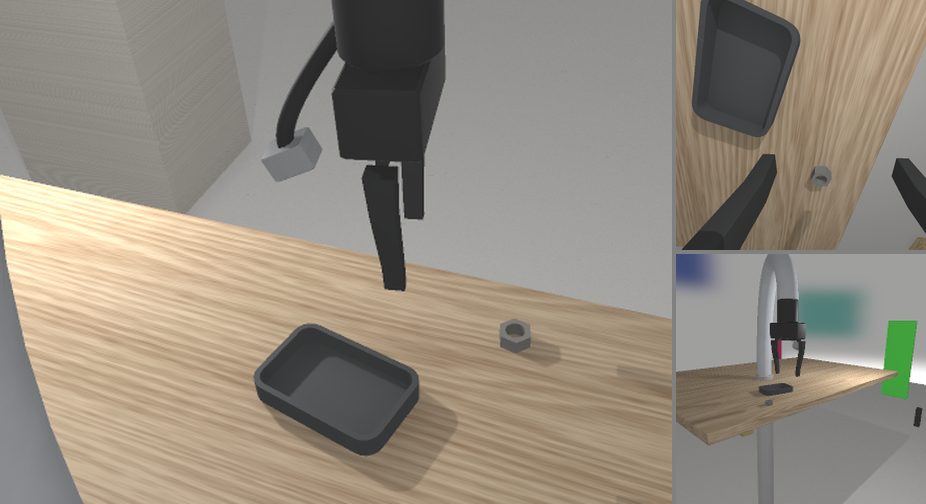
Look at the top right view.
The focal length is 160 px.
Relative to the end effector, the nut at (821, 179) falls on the left.
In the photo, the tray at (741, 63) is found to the left of the gripper.
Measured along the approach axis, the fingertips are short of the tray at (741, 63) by 84 millimetres.
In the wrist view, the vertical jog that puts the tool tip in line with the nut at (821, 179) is 102 millimetres down.
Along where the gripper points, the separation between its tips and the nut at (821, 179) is 86 millimetres.
